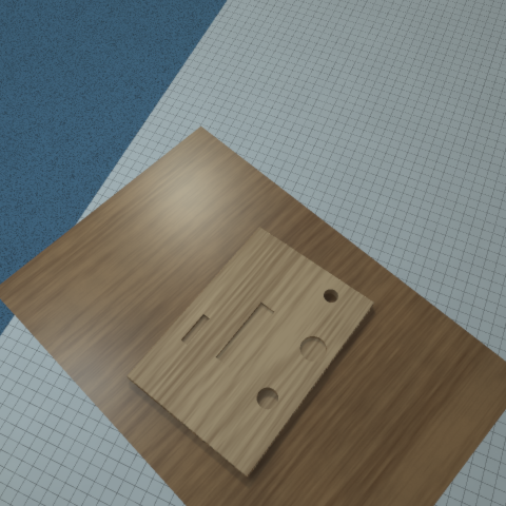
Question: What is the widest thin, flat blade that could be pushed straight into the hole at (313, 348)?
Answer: around 2.2 centimetres

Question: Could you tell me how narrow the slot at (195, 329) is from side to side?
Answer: around 0.7 centimetres

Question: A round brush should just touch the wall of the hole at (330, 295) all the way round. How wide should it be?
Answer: around 1.3 centimetres

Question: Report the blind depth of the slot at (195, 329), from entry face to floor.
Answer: around 0.4 centimetres

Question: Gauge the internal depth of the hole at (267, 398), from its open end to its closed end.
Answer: around 0.8 centimetres

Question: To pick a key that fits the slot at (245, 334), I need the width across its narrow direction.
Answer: around 1.4 centimetres

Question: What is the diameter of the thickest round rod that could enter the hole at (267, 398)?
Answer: around 1.7 centimetres

